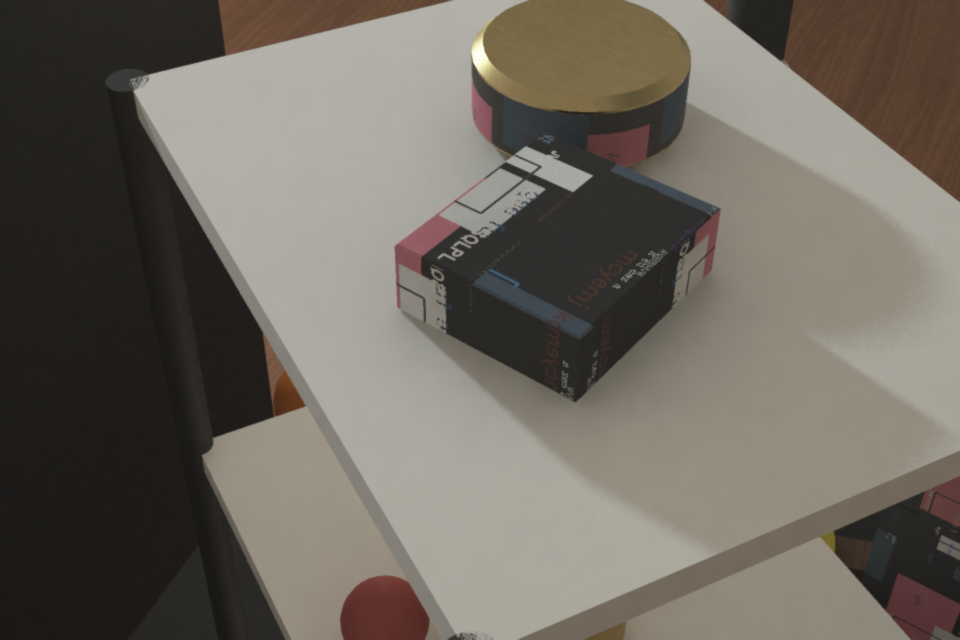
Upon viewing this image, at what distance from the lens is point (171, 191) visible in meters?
1.348

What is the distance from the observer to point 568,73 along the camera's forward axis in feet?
1.704

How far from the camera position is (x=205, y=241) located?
143.6 cm

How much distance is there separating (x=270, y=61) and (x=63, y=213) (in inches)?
25.98

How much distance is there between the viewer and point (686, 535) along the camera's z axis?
399mm

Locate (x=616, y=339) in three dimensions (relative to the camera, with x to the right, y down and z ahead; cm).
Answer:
(4.4, 0.6, 44.3)

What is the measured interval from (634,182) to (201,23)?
925mm

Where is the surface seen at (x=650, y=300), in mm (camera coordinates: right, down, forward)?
(56, -6, 453)

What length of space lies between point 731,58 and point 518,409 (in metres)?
0.232

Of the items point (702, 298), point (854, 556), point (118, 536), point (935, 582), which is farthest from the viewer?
point (118, 536)

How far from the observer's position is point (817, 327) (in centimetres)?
46.6

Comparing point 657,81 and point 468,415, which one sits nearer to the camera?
point 468,415

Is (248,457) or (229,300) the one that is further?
(229,300)

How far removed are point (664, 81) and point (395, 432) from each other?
17.9 centimetres

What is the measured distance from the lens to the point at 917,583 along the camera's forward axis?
0.819 metres

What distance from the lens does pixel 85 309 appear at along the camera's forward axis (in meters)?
1.265

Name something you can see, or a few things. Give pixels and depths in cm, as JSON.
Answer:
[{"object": "can", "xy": [581, 78], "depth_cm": 51.7}]

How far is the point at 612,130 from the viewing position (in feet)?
1.686
